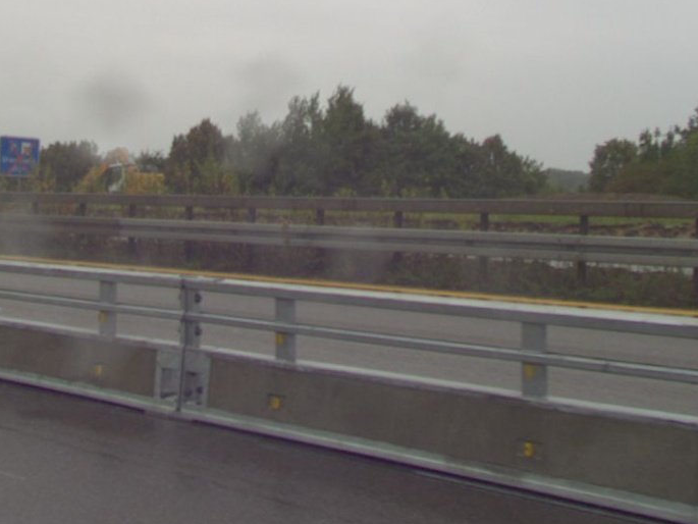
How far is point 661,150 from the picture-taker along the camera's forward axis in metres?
78.8

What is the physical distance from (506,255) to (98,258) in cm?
754

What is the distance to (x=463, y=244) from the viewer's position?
13.6 metres

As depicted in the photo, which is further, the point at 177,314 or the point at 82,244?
the point at 82,244

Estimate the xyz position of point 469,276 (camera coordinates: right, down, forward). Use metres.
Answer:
(1.56, 0.17, 14.05)

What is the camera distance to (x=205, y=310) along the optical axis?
1084cm

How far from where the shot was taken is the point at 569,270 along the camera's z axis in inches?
518

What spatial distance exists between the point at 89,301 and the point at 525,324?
4933 millimetres

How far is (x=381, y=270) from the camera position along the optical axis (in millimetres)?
14289

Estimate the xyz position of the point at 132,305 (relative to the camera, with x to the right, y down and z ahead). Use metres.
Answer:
(-2.42, 0.48, 11.22)

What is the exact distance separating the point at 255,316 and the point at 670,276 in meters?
5.35

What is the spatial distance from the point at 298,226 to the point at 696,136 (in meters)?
62.3

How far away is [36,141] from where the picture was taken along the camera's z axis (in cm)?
5176

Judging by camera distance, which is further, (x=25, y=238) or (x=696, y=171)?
(x=696, y=171)

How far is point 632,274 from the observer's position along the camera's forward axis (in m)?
13.4

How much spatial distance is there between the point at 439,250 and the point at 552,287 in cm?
172

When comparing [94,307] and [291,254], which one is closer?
[94,307]

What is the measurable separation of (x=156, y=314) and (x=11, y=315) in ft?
5.05

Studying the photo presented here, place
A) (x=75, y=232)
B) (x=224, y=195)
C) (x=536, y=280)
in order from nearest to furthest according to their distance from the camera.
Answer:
(x=536, y=280) → (x=224, y=195) → (x=75, y=232)

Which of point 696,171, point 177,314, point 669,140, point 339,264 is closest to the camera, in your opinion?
point 177,314

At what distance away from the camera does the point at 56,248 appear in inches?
717

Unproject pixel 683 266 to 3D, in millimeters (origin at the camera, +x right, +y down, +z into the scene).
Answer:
(3860, 20, 12664)

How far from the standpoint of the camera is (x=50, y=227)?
18.1m
